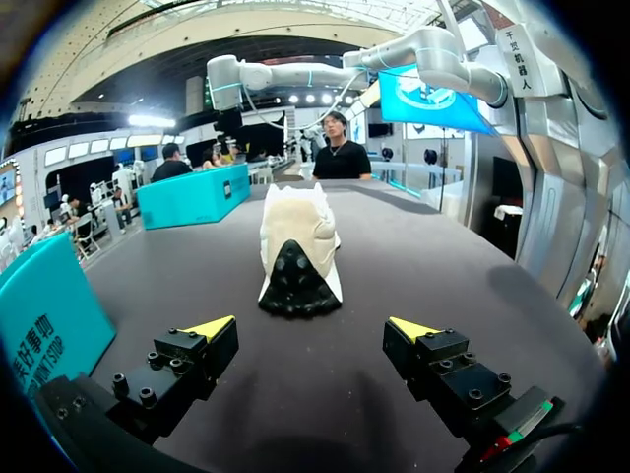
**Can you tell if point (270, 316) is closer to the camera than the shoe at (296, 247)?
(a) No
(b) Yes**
a

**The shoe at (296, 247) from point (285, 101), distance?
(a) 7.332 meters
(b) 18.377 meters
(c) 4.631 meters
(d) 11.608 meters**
a

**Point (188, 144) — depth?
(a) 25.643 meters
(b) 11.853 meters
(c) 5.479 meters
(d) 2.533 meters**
c

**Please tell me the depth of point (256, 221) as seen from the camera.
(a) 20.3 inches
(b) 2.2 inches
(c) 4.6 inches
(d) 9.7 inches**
a

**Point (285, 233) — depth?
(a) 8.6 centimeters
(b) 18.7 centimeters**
b

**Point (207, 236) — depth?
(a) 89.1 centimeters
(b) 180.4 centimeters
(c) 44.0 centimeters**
c

